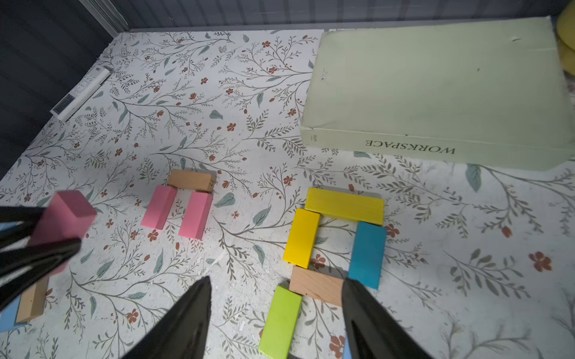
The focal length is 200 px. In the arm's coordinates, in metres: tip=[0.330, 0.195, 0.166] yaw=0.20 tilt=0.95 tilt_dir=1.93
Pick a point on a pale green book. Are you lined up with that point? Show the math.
Pale green book: at (436, 87)
Where the gripper would land, going straight down: (307, 289)
Offset right in the picture ≈ 0.171 m
Offset up in the picture ≈ 0.205 m
Picture right, in the arm's axes = (cos(yaw), sin(yaw)) = (cos(0.20), sin(0.20)) = (0.980, 0.199)
Picture up, in the arm's axes = (-sin(yaw), cos(yaw)) = (-0.199, 0.980)
Move = offset right × picture right + offset up × picture up = 0.171 × (0.980, 0.199) + 0.205 × (-0.199, 0.980) = (0.127, 0.235) m
Target = tip + move = (0.330, 0.195) + (0.127, 0.235) = (0.457, 0.430) m
Length of the move = √(0.127² + 0.235²) = 0.267 m
Lined up (within 0.02 m)? 0.267 ≥ 0.02, so no
